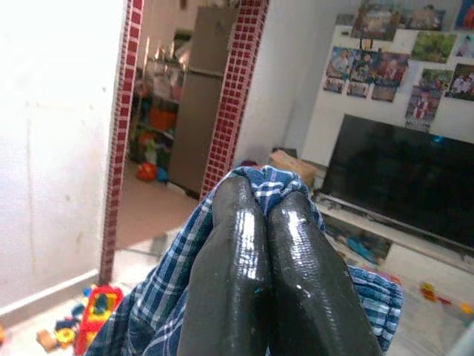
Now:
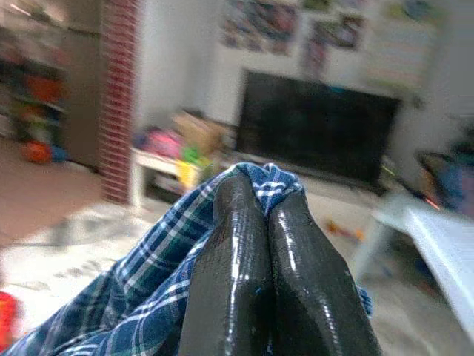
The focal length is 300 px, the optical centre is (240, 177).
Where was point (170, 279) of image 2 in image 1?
on the gripper
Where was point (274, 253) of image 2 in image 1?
on the gripper
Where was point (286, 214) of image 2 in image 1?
on the gripper
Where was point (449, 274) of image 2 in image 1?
out of view
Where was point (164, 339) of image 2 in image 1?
on the gripper
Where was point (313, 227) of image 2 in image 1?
on the gripper
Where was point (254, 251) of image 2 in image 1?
on the gripper
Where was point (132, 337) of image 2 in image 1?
on the gripper
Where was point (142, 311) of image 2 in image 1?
on the gripper
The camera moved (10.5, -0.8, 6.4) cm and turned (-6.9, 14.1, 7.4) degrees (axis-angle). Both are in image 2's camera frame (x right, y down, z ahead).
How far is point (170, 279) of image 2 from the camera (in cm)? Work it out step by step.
In image 1: it moves with the camera, so can't triangulate
Depth ≈ 10.3 cm
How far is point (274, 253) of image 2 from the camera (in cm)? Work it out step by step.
In image 1: it moves with the camera, so can't triangulate
Depth ≈ 6.4 cm
